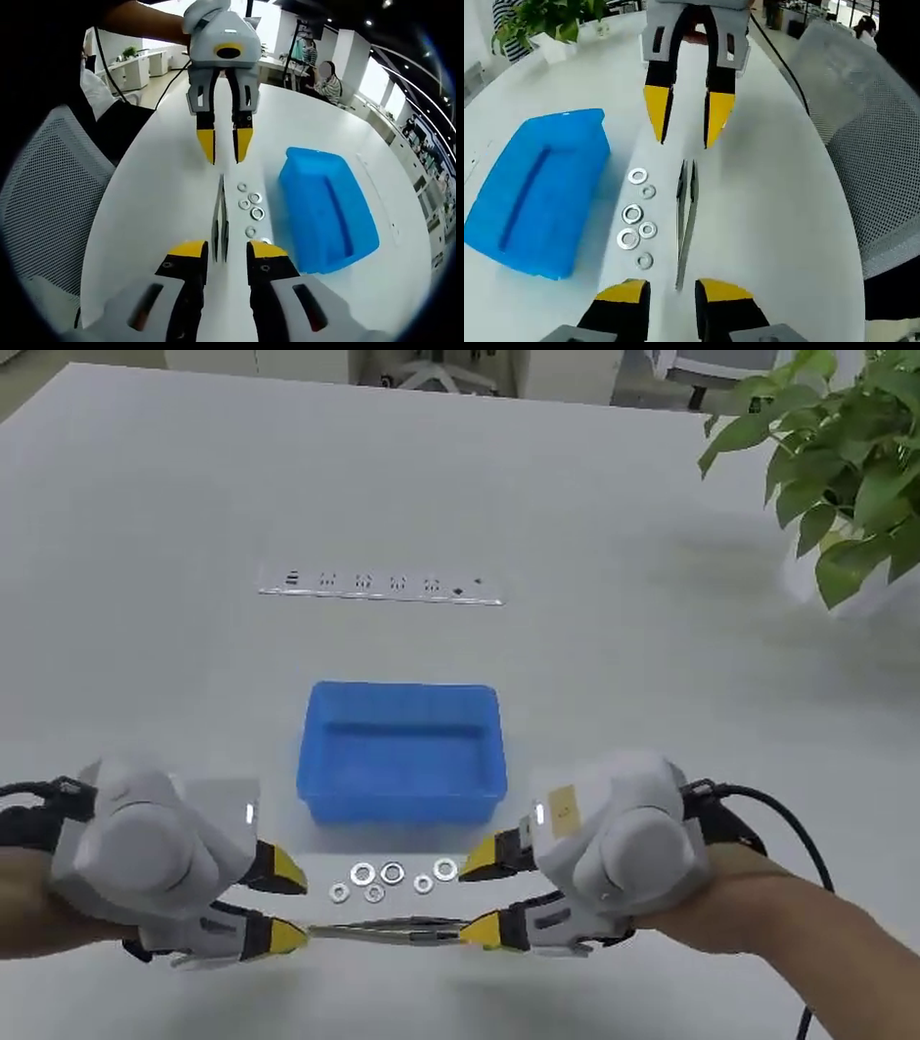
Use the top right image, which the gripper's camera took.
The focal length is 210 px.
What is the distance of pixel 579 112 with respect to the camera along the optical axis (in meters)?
0.191

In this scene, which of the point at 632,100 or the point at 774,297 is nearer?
the point at 774,297

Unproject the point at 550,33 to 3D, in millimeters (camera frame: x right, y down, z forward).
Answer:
(-364, -388, 367)

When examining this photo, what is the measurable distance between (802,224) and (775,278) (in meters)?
0.059

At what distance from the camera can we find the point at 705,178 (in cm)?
20.1

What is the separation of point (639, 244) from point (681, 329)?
0.249ft

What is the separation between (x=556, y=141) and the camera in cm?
21.6

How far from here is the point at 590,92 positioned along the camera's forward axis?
0.326m

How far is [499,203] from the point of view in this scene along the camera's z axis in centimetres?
14.6

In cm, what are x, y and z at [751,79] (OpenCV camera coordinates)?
(11.4, -17.0, 34.6)

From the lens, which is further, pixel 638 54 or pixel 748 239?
pixel 638 54

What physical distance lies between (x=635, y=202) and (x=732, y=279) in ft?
0.359

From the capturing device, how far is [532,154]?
20.3 centimetres

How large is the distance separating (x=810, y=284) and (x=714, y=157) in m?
0.155

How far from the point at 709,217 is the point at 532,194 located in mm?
196

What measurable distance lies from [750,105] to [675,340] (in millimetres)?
296

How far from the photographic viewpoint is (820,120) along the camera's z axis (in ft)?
1.031

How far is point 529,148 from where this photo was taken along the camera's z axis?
19.9 cm

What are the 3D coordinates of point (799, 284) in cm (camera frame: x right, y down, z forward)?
(9.0, 8.9, 13.4)

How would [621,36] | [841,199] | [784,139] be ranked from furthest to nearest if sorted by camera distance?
[621,36], [784,139], [841,199]

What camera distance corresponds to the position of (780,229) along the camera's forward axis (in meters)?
0.166

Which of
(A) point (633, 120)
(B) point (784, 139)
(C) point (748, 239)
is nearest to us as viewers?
(C) point (748, 239)
